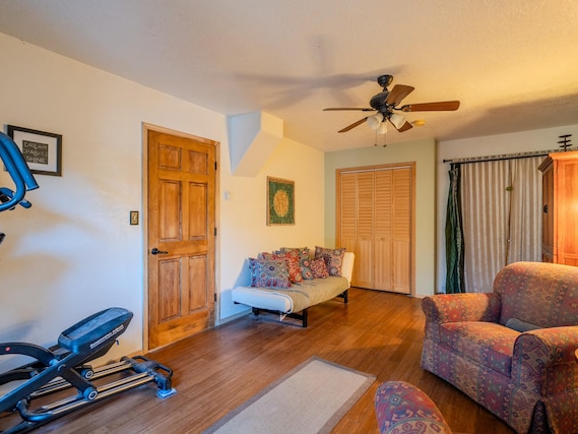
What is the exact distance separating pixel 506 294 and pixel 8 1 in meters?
3.98

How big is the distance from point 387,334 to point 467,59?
8.79 ft

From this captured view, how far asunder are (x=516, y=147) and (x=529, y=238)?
1307 mm

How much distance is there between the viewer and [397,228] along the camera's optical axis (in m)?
4.95

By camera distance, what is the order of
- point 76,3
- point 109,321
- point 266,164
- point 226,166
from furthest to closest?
point 266,164
point 226,166
point 109,321
point 76,3

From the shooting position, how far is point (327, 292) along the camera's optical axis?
3753 millimetres

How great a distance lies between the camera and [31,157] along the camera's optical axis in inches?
80.8

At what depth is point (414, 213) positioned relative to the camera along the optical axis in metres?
4.79

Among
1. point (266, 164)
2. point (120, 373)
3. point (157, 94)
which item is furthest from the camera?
point (266, 164)

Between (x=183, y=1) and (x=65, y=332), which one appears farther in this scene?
(x=65, y=332)

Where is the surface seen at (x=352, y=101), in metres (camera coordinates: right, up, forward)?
(0.66, 1.20, 3.09)

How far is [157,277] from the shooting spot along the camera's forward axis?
286cm

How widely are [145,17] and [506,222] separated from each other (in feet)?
16.3

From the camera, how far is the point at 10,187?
6.42 feet

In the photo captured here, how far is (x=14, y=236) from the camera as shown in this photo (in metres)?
1.96

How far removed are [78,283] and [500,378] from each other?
10.0 feet

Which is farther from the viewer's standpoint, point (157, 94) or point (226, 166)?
point (226, 166)

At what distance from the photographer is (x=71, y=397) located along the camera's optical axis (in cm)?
183

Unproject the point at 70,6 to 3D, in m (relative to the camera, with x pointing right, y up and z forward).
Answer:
(-1.25, 1.20, 1.65)

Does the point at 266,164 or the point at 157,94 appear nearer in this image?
the point at 157,94

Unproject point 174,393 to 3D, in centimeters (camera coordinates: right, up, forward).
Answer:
(-83, -128, 210)

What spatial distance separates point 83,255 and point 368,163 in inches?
172

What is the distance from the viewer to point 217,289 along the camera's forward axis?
348 centimetres
